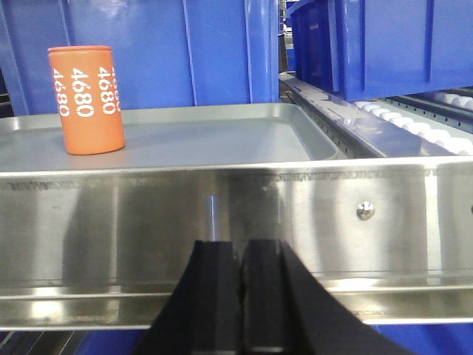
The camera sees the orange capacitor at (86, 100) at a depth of 278 millimetres.
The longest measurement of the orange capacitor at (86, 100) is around 82 millimetres.
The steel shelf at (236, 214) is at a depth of 202 millimetres.
